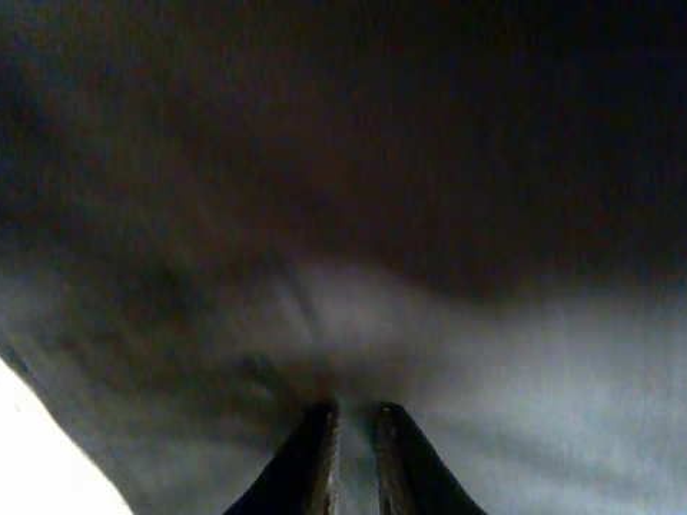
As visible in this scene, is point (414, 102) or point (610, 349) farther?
point (610, 349)

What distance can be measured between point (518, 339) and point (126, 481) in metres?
0.09

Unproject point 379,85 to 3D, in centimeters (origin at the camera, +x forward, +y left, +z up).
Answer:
(7.2, -0.6, 2.7)

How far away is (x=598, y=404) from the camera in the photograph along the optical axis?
10.2 centimetres

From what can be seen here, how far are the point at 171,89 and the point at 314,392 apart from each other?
59 millimetres

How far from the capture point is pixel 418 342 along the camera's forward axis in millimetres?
92

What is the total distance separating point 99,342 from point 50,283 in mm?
13

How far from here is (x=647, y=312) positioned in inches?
3.70

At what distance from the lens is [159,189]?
0.248 feet

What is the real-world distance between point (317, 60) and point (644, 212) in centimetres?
6.7

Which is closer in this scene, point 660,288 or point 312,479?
point 312,479

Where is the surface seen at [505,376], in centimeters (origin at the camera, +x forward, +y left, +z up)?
(9.7, -3.4, -2.5)

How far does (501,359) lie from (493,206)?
0.04m

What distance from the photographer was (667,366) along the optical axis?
0.326 ft

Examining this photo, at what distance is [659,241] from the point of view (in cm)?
8.9

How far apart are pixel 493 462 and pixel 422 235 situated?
6.1 cm

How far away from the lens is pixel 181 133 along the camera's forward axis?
73mm

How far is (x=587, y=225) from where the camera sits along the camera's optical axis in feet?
0.28

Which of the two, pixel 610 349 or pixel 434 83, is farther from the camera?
pixel 610 349

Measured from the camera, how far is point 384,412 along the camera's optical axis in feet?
0.28

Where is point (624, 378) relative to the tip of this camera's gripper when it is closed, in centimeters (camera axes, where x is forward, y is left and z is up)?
(0.4, -6.0, 0.7)

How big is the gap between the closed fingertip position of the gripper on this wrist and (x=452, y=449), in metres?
0.03

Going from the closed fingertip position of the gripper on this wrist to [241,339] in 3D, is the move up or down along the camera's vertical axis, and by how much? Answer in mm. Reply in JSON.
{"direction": "up", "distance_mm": 19}

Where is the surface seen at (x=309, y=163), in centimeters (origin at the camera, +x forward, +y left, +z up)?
(7.6, 0.5, 1.5)

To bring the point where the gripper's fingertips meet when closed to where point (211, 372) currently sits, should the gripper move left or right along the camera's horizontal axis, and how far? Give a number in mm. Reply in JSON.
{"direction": "left", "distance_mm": 27}
